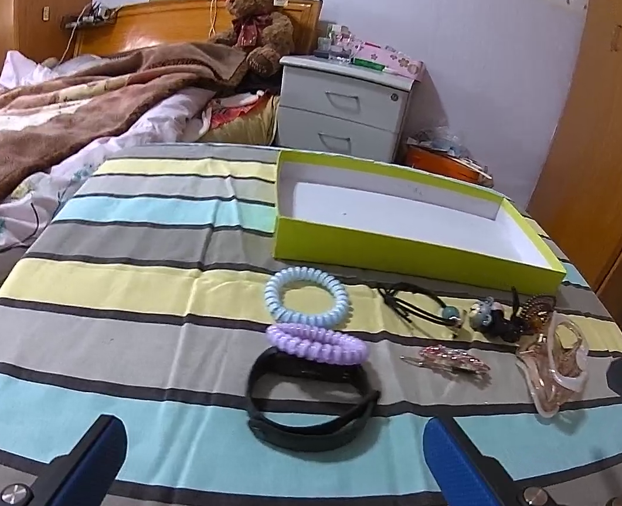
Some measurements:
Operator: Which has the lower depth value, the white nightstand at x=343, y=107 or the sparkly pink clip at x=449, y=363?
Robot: The sparkly pink clip.
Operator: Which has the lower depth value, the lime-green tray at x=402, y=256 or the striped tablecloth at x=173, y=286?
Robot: The striped tablecloth.
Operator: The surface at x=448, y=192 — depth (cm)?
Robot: Around 39.5 centimetres.
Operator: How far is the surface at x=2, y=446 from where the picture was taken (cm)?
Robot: Around 10.5 centimetres.
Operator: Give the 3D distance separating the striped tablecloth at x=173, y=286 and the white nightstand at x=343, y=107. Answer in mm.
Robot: Around 958 millimetres.
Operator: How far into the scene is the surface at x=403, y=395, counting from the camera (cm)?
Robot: Around 18.1 centimetres.
